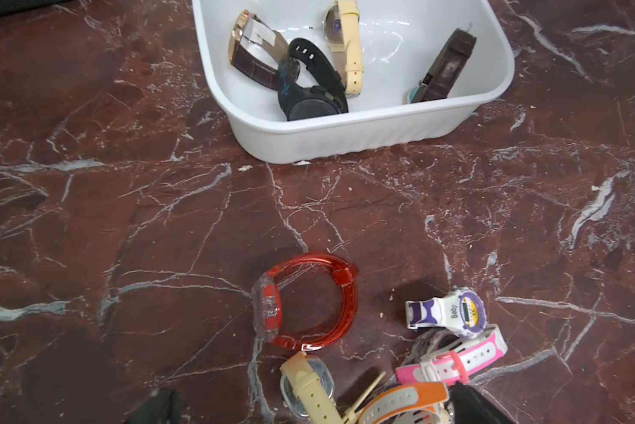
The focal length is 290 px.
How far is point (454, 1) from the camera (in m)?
0.274
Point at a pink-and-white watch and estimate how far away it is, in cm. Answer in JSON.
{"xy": [457, 358], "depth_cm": 18.9}
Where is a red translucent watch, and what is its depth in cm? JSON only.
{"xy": [309, 305], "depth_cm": 22.3}
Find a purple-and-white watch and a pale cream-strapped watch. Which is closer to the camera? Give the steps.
Purple-and-white watch: pixel (457, 311), depth ≈ 19.9 cm
Pale cream-strapped watch: pixel (314, 390), depth ≈ 17.7 cm
Comparison: 17.7 < 19.9
Answer: pale cream-strapped watch
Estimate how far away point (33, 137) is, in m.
0.230
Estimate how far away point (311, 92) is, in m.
0.221
